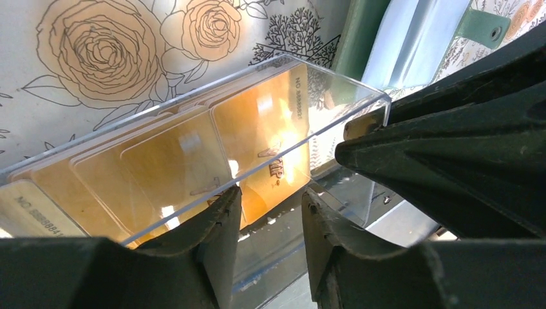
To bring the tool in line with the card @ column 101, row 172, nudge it left.
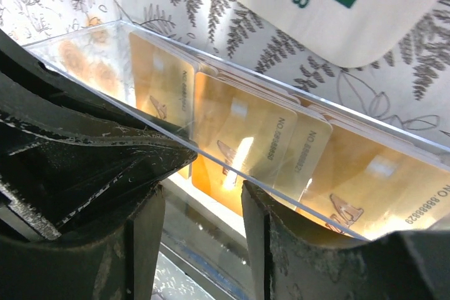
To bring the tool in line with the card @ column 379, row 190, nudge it right.
